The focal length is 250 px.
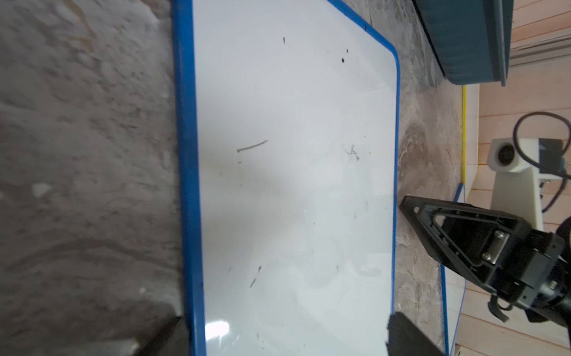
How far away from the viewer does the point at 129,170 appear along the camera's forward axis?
0.082 meters

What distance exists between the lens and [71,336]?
0.073 meters

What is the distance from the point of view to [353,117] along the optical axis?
0.186 m

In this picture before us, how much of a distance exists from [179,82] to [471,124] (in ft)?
2.312

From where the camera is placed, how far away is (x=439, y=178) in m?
0.390

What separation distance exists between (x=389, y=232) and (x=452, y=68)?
0.246 metres

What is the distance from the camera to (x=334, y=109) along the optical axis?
6.56 inches

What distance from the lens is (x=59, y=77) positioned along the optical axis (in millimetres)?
70

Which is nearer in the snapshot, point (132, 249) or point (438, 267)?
point (132, 249)

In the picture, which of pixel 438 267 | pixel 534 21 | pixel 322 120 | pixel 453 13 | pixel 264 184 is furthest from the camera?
pixel 534 21

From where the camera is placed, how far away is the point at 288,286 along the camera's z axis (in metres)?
0.141

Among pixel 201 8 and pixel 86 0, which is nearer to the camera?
pixel 86 0

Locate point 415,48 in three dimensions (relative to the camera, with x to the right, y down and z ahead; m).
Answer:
(0.144, -0.134, 0.279)

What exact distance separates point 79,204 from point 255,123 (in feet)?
0.234

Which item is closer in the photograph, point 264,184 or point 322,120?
point 264,184

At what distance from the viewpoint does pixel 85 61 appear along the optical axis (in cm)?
7.3

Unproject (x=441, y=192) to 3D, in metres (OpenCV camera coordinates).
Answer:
(0.251, 0.023, 0.400)

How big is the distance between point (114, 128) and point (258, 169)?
2.34 inches

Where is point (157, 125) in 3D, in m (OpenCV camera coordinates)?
(-0.044, -0.017, 0.088)

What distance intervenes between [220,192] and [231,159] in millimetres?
14

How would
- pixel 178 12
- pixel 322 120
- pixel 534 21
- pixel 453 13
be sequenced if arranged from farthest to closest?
pixel 534 21, pixel 453 13, pixel 322 120, pixel 178 12

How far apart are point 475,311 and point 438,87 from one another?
60.8 cm

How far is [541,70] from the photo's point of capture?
2.058 ft
